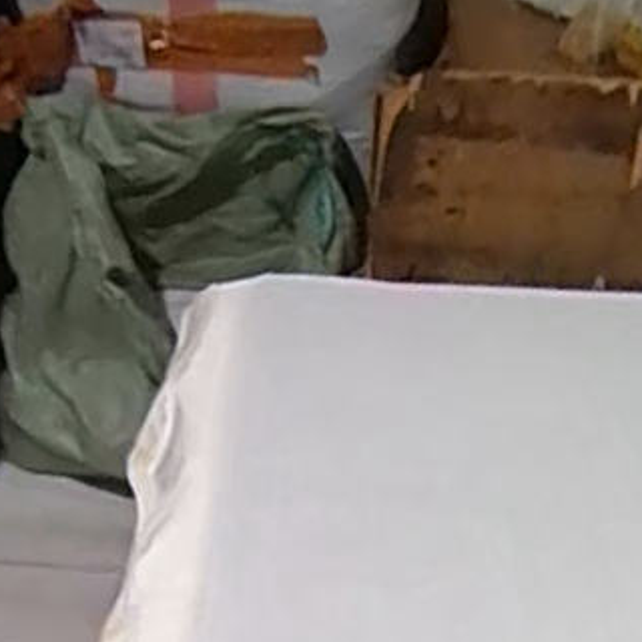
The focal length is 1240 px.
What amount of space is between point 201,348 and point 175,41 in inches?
34.85

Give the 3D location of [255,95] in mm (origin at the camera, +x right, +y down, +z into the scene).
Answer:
(-97, -335, 1846)

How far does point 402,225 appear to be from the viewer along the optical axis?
1513 mm

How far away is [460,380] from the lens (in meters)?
1.06

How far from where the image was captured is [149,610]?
2.959 feet

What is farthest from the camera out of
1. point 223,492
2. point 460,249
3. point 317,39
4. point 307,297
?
point 317,39

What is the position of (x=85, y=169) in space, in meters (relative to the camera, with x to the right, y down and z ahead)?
(-0.345, -0.221, 1.820)

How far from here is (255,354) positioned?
106.5 centimetres

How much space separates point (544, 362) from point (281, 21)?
85.0 cm

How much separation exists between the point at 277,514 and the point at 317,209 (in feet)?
3.16

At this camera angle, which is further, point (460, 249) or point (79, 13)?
point (79, 13)

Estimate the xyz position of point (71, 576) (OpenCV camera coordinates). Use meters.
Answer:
(-0.368, 0.377, 1.835)

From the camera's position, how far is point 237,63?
183.1 centimetres

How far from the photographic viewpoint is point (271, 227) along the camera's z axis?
6.621 ft

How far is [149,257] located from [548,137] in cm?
84.2

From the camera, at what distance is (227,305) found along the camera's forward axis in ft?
3.70

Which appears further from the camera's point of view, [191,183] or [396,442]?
[191,183]

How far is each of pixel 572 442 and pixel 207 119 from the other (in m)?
1.00

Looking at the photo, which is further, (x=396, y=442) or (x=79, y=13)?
(x=79, y=13)

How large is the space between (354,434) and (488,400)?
130mm

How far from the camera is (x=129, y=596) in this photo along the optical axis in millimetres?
914

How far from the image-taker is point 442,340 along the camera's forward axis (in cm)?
108.9

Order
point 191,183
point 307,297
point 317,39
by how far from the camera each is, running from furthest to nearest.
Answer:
point 191,183
point 317,39
point 307,297
